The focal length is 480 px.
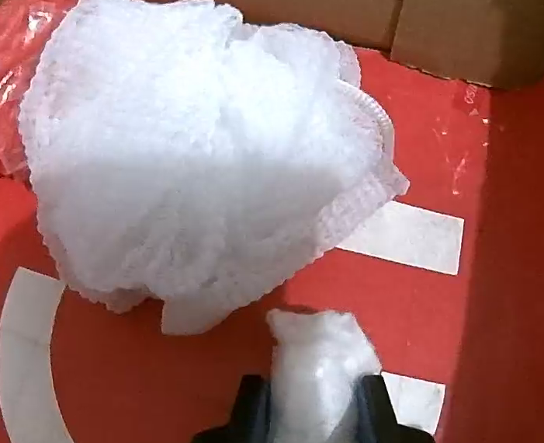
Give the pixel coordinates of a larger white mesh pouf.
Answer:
(195, 147)

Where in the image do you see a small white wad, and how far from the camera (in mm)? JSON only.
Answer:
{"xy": [320, 395], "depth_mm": 104}

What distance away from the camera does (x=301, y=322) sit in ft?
0.379

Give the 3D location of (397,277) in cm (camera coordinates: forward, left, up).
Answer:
(14.0, -3.8, -1.6)

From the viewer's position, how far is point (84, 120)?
0.096 metres

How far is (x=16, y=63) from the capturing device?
12.3 cm

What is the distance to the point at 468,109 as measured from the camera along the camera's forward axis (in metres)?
0.167

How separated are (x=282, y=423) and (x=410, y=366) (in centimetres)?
4.5

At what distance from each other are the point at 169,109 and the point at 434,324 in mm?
95

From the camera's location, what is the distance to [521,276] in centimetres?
12.8

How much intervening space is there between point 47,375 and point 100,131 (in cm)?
7.6

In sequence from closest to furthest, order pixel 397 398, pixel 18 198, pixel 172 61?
1. pixel 172 61
2. pixel 397 398
3. pixel 18 198

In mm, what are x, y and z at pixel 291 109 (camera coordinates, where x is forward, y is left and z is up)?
(94, -4, 22)

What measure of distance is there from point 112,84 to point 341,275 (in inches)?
3.32

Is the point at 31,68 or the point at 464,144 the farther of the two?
the point at 464,144

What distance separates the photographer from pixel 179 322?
117 mm

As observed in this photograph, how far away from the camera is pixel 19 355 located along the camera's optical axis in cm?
12.8

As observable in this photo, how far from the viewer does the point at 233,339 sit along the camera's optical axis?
131mm

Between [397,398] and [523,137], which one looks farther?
[523,137]
